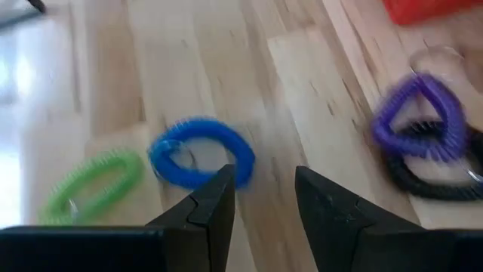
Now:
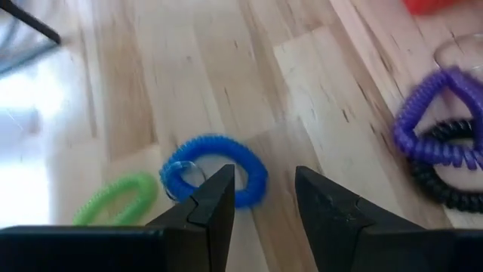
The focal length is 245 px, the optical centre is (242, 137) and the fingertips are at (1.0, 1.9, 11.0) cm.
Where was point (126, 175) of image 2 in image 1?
[111, 153]
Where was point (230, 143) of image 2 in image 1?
[220, 128]
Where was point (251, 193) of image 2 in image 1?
[238, 175]
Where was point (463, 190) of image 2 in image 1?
[426, 180]
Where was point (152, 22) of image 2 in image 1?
[148, 1]
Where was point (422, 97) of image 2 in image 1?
[398, 98]
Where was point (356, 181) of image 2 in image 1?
[336, 170]
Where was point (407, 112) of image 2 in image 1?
[385, 110]
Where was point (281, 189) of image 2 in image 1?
[267, 173]
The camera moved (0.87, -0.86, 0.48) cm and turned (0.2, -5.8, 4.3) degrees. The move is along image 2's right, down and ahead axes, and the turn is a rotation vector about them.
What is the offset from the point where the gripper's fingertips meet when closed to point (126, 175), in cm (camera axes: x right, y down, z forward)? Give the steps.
Match in image 1: (111, 153)
Lens distortion: small
Without the rotation = (111, 153) rotated by (-0.2, 5.8, -4.3) degrees = (143, 162)
Parallax in x = 143 − 126 = 17 px
Pixels from centre = 143 − 242 = -99 px
Depth = (focal length × move right − pixels from centre × move ahead) ÷ parallax = (245 × 0.87 − (-99) × 0.48) ÷ 17 = (213.15 − (-47.52)) ÷ 17 = 260.67 ÷ 17 = 15.3 cm
Right of the camera = (x − centre x) × depth ÷ focal length = (126 − 242) × 15.3 ÷ 245 = -7.2 cm
Down from the camera = (y − centre y) × depth ÷ focal length = (175 − 137) × 15.3 ÷ 245 = 2.4 cm
Offset = (right, down, depth) − fingertips = (-7.2, 2.4, 15.3) − (1.0, 1.9, 11.0) = (-8.2, 0.5, 4.3) cm
Between the fingers? no
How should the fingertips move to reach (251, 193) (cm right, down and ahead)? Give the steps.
Match in image 1: (238, 175)
Lens distortion: small
Without the rotation = (238, 175) rotated by (-0.2, 5.8, -4.3) degrees = (266, 175)
Parallax in y = 175 − 193 = -18 px
Pixels from centre = 175 − 137 = 38 px
Depth = (focal length × move down − pixels from centre × move ahead) ÷ parallax = (245 × (-0.86) − 38 × 0.48) ÷ (-18) = (-210.7 − 18.24) ÷ (-18) = -228.94 ÷ (-18) = 12.7 cm
Right of the camera = (x − centre x) × depth ÷ focal length = (251 − 242) × 12.7 ÷ 245 = 0.5 cm
Down from the camera = (y − centre y) × depth ÷ focal length = (193 − 137) × 12.7 ÷ 245 = 2.9 cm
Offset = (right, down, depth) − fingertips = (0.5, 2.9, 12.7) − (1.0, 1.9, 11.0) = (-0.5, 1.0, 1.7) cm
Between the fingers? maybe
